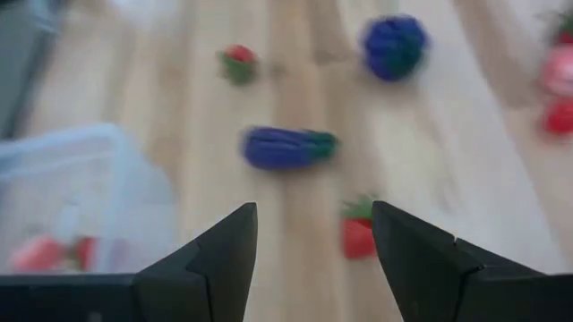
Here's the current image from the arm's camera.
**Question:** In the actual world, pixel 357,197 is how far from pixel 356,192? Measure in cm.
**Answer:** 0.3 centimetres.

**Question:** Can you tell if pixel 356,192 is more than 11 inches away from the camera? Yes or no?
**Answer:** No.

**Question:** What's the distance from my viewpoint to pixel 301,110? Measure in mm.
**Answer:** 260 millimetres.

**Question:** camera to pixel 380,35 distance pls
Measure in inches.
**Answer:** 8.5 inches.

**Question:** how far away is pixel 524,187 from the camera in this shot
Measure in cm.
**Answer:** 19.1 centimetres.

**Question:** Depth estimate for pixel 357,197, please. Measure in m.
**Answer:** 0.217 metres.

